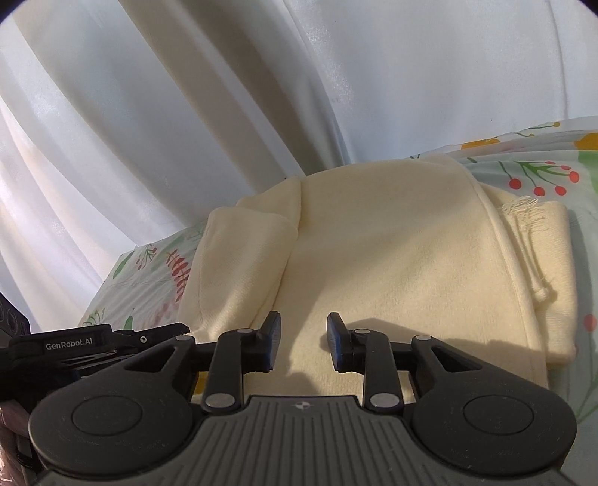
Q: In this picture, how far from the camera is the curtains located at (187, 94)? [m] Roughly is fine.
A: 0.28 metres or so.
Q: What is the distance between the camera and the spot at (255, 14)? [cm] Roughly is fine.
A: Looks like 22 centimetres.
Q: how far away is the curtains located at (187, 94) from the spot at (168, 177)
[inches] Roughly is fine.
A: The distance is about 6 inches.
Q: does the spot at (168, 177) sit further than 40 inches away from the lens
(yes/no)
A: No.
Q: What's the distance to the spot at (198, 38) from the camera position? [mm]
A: Depth: 234 millimetres.
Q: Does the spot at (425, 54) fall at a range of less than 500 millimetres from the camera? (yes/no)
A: Yes.
